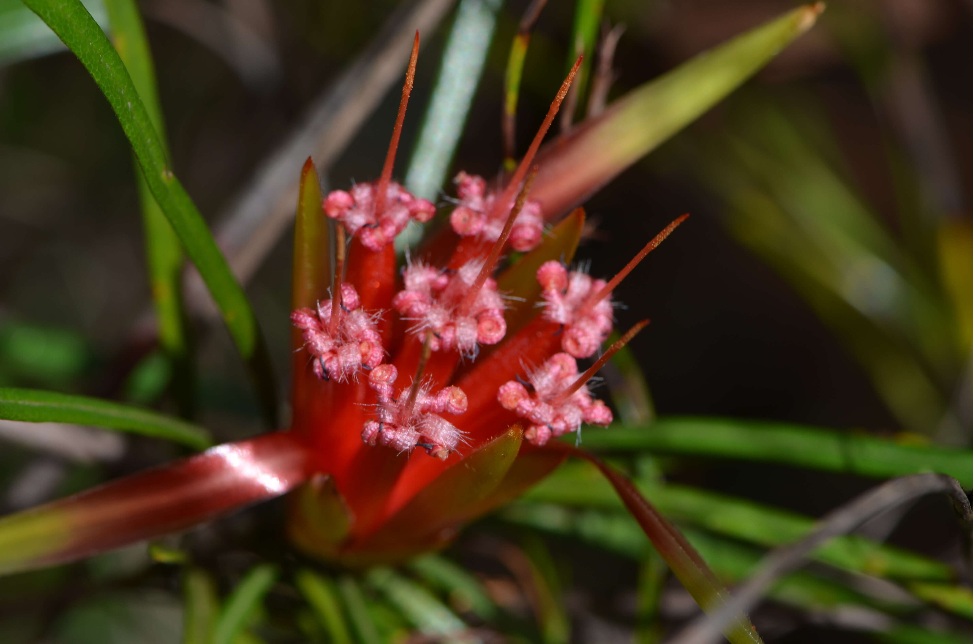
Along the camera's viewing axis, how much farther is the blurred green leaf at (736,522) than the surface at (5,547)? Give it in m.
0.033 metres

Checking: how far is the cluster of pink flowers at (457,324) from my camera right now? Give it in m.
0.087 metres

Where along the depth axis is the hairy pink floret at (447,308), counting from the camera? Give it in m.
0.089 metres

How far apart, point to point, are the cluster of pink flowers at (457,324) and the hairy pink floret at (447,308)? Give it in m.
0.003 metres

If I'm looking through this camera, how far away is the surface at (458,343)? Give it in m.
0.087 metres

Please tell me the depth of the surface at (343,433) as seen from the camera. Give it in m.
0.092 metres

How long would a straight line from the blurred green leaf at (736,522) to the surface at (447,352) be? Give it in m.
0.047 metres

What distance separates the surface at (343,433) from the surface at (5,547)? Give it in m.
0.030 metres

